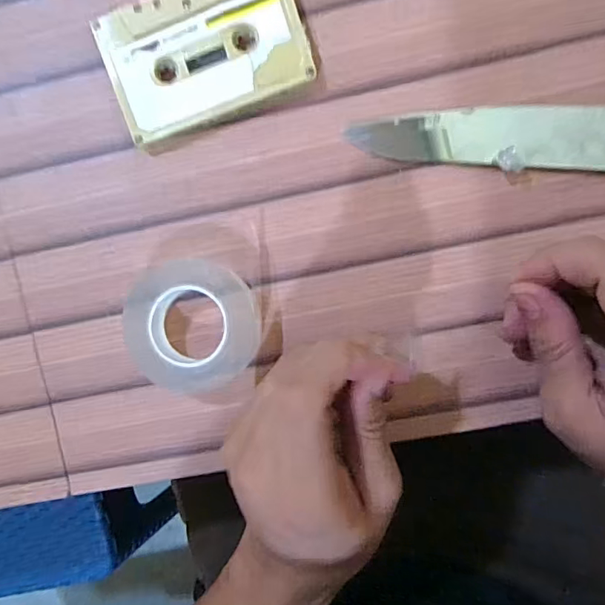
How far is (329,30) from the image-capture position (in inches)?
10.76

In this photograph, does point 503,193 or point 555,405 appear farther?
point 503,193

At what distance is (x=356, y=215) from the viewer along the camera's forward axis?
27.5 cm

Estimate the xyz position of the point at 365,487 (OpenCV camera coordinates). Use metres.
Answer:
(0.027, 0.079, 0.212)

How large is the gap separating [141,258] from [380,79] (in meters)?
0.157

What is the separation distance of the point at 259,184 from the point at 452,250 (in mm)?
107

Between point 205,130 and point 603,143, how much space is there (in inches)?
7.89

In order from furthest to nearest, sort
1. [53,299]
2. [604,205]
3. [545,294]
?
[53,299], [604,205], [545,294]

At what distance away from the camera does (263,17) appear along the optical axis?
265mm

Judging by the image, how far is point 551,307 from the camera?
0.214 metres

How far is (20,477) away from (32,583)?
0.431m

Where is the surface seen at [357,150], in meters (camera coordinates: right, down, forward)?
(0.028, -0.077, 0.273)

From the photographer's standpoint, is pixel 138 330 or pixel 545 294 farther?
pixel 138 330

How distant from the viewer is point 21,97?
0.287 m

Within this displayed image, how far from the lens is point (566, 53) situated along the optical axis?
0.871ft

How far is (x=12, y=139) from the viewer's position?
11.28 inches

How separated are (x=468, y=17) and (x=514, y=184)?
8.4 centimetres

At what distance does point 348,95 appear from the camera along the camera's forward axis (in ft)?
0.894

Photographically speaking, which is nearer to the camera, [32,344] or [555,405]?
[555,405]

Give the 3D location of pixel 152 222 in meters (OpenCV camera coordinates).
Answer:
(-0.082, -0.042, 0.284)

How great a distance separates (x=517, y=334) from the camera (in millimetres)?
237

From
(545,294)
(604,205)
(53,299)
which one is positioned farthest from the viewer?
(53,299)

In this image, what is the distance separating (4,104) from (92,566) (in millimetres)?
532
